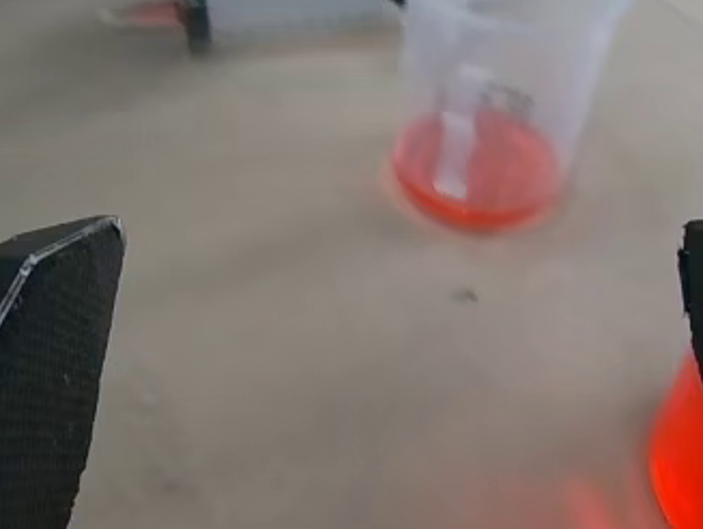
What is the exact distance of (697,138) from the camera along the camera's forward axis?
0.33 meters

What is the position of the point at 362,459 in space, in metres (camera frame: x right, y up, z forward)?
(0.003, -0.053, 0.236)

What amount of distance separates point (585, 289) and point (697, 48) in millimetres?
162

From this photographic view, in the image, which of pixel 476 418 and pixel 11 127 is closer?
pixel 476 418

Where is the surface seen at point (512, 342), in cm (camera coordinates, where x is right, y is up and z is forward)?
(4.9, -2.4, 26.4)

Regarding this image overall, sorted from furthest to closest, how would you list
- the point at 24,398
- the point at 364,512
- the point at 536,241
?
1. the point at 536,241
2. the point at 364,512
3. the point at 24,398

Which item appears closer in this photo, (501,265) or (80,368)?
(80,368)

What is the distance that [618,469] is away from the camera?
0.23m

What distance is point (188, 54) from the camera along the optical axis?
1.183 feet

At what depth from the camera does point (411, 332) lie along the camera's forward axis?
267 millimetres

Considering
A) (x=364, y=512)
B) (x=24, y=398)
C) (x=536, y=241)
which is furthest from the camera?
(x=536, y=241)

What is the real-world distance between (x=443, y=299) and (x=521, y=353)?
3.0cm

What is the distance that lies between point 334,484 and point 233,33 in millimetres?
215

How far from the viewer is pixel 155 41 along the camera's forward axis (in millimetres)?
368

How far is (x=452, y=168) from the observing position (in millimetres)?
301

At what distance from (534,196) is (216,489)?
14.4cm

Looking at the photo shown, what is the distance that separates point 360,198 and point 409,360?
0.07m

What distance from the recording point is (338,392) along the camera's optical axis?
9.88 inches

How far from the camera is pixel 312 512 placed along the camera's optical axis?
226 millimetres

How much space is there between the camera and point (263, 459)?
23.6 cm

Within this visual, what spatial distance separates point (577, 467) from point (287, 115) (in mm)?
175

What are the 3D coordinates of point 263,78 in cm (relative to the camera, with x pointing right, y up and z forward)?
(-3.7, 7.8, 35.1)
